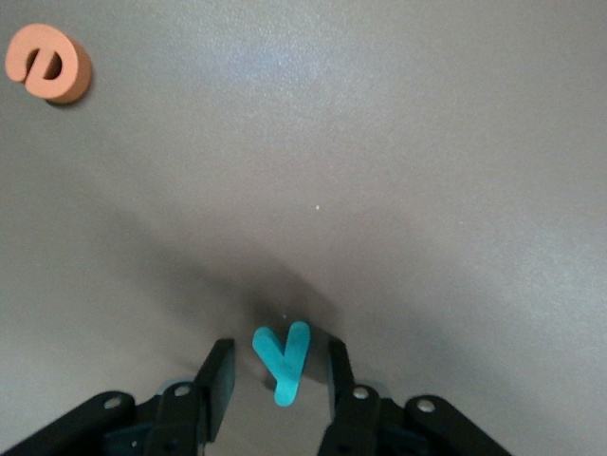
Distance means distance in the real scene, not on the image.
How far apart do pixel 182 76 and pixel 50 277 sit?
10.0 centimetres

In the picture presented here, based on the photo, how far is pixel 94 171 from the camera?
5.75 inches

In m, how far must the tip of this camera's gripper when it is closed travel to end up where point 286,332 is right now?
0.019

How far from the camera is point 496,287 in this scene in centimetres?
15.1

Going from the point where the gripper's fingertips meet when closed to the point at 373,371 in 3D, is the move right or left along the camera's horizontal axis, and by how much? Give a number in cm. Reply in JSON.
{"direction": "right", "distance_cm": 4.0}

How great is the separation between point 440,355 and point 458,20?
13.3cm

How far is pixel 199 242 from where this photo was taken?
0.150 meters

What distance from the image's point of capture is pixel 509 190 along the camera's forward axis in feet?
0.475

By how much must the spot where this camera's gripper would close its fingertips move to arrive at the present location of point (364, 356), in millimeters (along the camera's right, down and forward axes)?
(36, -6, -8)

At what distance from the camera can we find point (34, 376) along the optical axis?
160 millimetres

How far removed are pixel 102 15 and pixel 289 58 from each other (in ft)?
0.238

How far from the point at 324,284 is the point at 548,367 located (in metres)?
0.103

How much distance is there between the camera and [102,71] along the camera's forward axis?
0.140m

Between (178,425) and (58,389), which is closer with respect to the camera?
(178,425)

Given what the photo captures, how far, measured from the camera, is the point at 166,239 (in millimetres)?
150

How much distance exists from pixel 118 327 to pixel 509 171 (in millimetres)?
174

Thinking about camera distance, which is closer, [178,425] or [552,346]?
[178,425]

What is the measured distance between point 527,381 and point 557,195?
8.0cm

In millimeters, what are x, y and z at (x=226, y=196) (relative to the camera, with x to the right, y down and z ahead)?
(-32, -13, 147)

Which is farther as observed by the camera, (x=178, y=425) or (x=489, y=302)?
(x=489, y=302)

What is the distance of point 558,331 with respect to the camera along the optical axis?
0.153 m

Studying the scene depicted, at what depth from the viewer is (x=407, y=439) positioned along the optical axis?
0.336 ft

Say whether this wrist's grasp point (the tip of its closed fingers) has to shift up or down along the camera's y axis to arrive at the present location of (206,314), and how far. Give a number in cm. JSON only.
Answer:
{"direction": "up", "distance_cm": 2.4}

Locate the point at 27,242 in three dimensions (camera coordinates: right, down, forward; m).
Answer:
(-0.115, 0.005, 0.151)

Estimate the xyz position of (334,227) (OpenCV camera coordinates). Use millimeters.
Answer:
(11, -1, 148)
